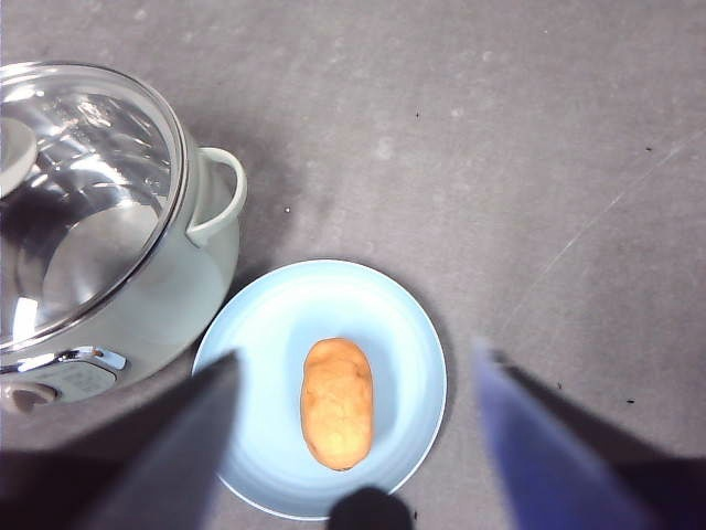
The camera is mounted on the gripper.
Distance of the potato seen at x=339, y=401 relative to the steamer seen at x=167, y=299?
approx. 138 mm
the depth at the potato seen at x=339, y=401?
approx. 345 mm
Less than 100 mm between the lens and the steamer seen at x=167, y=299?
no
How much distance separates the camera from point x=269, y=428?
approx. 394 mm
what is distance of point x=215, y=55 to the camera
approx. 573 mm
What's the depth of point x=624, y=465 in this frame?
approx. 75 mm
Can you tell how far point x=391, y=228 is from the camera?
approx. 465 mm
